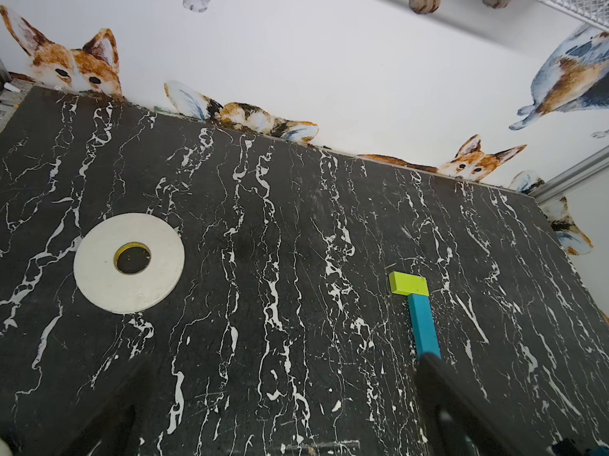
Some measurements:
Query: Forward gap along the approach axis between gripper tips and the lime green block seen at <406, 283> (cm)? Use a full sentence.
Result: The forward offset of the lime green block seen at <406, 283> from the gripper's fingertips along the gripper's pointing direction is 27.5 cm.
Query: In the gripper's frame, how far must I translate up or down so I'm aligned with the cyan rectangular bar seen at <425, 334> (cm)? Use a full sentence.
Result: In the end effector's frame, the vertical correction needed to align with the cyan rectangular bar seen at <425, 334> is 23.4 cm down.
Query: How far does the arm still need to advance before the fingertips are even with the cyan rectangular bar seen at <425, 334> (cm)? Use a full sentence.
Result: The remaining forward travel before the fingers are even with the cyan rectangular bar seen at <425, 334> is 21.5 cm.
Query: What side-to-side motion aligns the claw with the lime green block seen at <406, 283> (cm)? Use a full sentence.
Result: Compared with the fingertips, the lime green block seen at <406, 283> sits off to the side by 19.1 cm right.
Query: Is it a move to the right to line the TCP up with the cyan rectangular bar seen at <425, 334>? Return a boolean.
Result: true
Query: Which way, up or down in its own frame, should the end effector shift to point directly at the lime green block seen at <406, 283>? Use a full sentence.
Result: In the gripper frame, pointing straight at the lime green block seen at <406, 283> requires the gripper to move down.
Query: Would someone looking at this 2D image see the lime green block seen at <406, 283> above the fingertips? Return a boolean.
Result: True.
